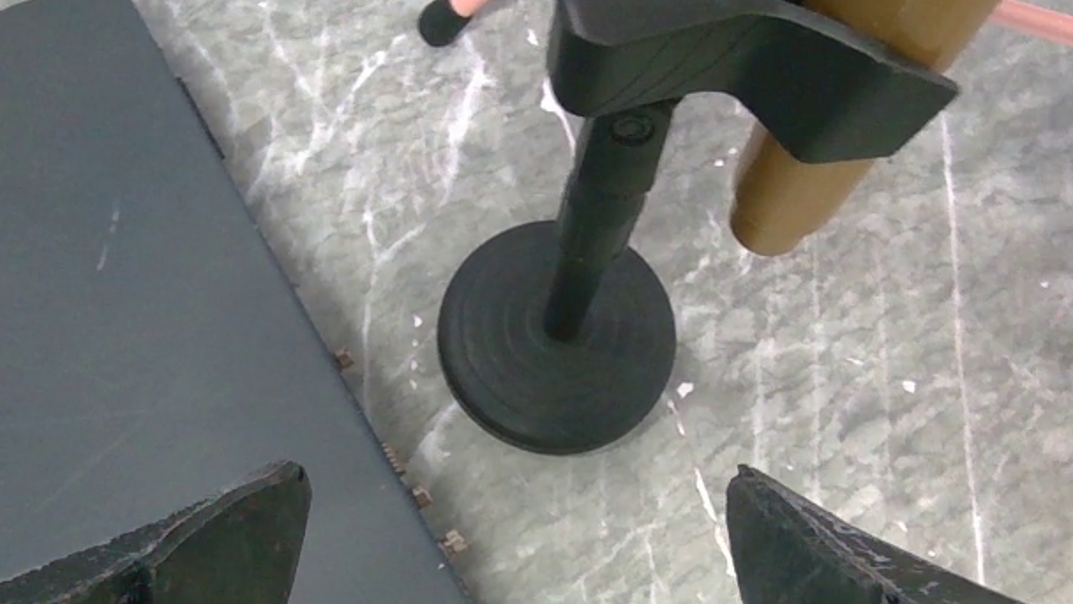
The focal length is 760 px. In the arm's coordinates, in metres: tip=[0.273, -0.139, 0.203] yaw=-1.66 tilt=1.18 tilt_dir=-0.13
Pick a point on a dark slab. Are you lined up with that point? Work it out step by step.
Dark slab: pixel (66, 366)
Where the gripper would land, going straight down: (482, 555)
Error right in the image: about -0.164 m
Error up in the image: about 0.064 m
Image right, in the arm's axes = (cos(yaw), sin(yaw)) = (cos(-1.66), sin(-1.66)) = (-0.089, -0.996)
Image up, in the arm's axes = (-sin(yaw), cos(yaw)) = (0.996, -0.089)
Move = error right * image right + error up * image up = -0.164 * (-0.089, -0.996) + 0.064 * (0.996, -0.089) = (0.078, 0.158) m
Target = tip + move = (0.273, -0.139) + (0.078, 0.158) = (0.351, 0.019) m
Length of the move = sqrt(0.078^2 + 0.158^2) = 0.176 m
Lined up (within 0.02 m)? 0.176 >= 0.02, so no
